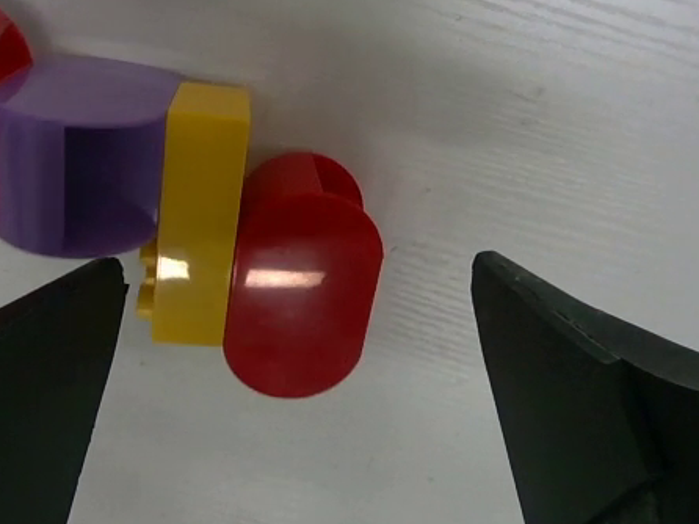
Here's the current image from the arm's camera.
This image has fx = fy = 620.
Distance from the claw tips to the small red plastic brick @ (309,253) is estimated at 0.5 cm.
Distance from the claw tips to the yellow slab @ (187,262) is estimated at 2.6 cm.
